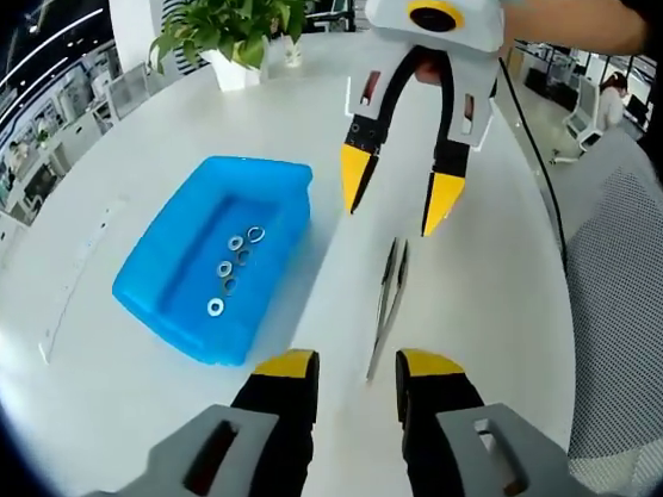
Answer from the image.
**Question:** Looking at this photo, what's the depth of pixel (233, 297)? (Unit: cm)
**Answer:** 13.5

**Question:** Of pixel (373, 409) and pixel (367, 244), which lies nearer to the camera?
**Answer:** pixel (373, 409)

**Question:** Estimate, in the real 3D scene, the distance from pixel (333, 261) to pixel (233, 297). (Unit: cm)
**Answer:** 9.6

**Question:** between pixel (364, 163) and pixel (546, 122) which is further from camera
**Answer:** pixel (546, 122)

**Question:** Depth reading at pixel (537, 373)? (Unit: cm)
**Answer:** 13.2

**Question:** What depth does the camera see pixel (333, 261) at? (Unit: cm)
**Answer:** 20.9

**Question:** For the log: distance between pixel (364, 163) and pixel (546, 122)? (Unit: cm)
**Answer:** 368.5

